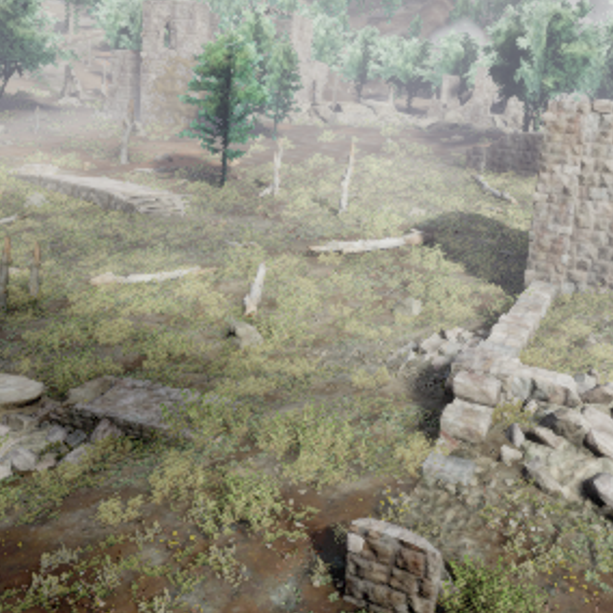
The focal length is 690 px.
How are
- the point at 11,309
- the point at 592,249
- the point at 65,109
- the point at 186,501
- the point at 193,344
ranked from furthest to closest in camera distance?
the point at 65,109 → the point at 11,309 → the point at 592,249 → the point at 193,344 → the point at 186,501

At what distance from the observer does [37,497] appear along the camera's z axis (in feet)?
41.8

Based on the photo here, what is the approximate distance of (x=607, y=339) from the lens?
1784cm

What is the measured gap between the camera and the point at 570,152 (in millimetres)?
21193

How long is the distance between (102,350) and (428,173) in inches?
1166

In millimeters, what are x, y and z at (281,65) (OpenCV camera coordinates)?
(-1797, -19902, 56012)

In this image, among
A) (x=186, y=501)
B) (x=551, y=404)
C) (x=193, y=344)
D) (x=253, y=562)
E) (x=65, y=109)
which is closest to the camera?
(x=253, y=562)

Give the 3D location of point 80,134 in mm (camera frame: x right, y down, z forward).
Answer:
(-19023, -15079, 61728)

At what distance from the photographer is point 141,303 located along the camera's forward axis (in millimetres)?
21773

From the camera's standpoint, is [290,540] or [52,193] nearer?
[290,540]

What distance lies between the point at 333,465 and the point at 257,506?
62.3 inches

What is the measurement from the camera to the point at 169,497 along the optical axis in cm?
1231

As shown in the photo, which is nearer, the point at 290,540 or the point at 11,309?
the point at 290,540

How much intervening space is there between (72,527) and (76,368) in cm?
728

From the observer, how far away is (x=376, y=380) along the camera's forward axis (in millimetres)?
16412

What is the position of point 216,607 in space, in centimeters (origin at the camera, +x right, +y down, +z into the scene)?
(-114, 407, 1009)

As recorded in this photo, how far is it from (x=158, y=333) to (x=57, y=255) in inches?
450

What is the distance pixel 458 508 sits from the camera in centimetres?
1167

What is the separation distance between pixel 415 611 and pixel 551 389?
231 inches

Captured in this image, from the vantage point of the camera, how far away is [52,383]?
1829cm

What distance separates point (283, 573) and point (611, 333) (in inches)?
472

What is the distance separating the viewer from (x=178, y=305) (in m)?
22.3

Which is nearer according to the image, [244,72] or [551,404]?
[551,404]
